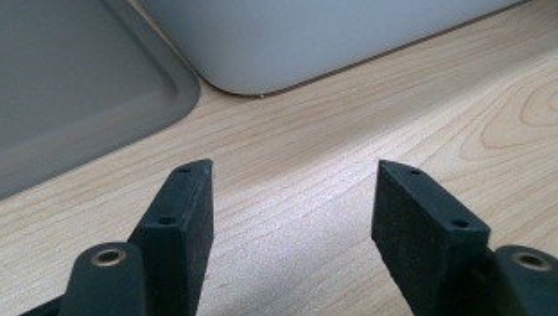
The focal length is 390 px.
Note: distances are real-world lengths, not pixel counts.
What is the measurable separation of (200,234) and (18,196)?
9.6 centimetres

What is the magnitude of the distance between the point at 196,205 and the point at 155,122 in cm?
9.8

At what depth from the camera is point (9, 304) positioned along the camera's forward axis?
0.114 metres

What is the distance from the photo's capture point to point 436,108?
0.193 metres

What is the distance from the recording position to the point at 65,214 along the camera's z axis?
13.6cm

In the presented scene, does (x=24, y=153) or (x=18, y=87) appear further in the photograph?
(x=18, y=87)

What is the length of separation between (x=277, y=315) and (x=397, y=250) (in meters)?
0.050

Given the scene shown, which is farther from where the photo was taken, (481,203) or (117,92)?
(117,92)

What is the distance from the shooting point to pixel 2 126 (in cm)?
15.8

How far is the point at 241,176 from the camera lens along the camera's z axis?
0.508 ft

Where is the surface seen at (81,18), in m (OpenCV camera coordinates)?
(-0.111, -0.078, 0.213)

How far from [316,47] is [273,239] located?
0.090 m

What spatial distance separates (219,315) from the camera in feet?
0.390

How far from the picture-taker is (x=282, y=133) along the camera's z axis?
172 millimetres

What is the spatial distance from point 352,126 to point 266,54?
0.166ft

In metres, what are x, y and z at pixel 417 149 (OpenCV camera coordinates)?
(0.060, -0.003, 0.173)

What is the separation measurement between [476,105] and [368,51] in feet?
0.194

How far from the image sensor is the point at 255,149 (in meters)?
0.165

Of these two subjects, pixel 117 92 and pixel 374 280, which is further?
pixel 117 92

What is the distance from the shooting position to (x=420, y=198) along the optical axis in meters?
0.081

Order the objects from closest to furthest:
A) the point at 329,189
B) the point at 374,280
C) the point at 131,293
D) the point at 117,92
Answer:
the point at 131,293, the point at 374,280, the point at 329,189, the point at 117,92

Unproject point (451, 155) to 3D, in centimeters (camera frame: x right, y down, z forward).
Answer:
(7.4, -0.1, 17.3)

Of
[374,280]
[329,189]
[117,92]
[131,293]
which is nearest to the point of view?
[131,293]
